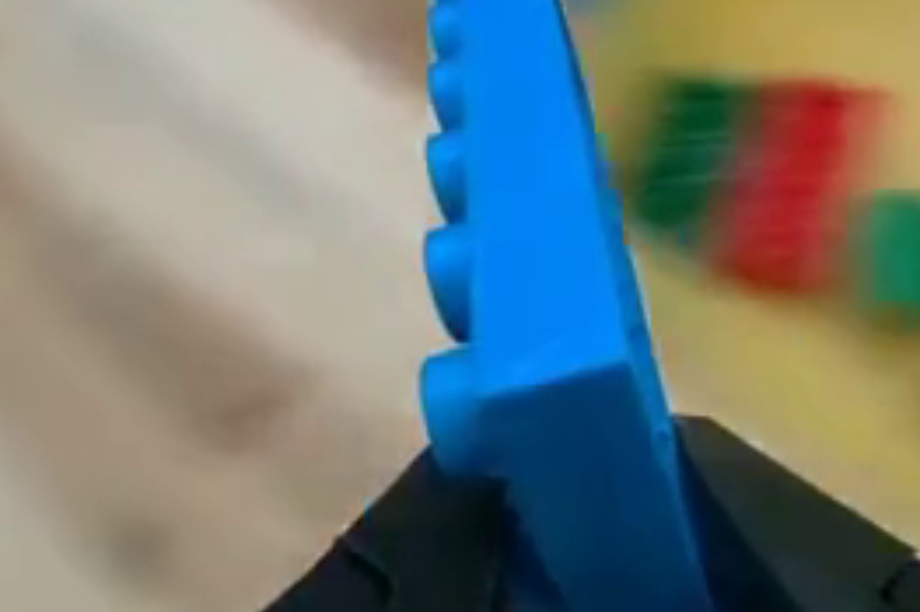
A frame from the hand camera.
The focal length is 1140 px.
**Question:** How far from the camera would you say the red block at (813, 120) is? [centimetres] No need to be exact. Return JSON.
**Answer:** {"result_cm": 34}

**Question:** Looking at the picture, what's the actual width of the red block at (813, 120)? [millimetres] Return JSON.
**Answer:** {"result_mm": 34}

